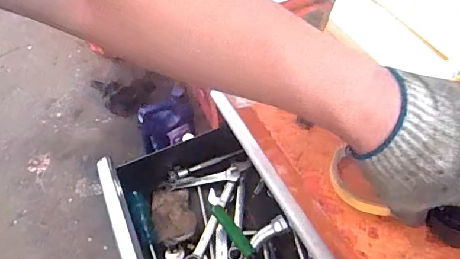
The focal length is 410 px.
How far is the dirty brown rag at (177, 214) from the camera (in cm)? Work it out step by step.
Edge pixels: (168, 190), (168, 247)
Actual size ≈ 9.6 cm
Size in the image = 247 − 190 = 57 px
Depth = focal length × actual size ÷ size in the image = 410 × 9.6 ÷ 57 = 69.1 cm
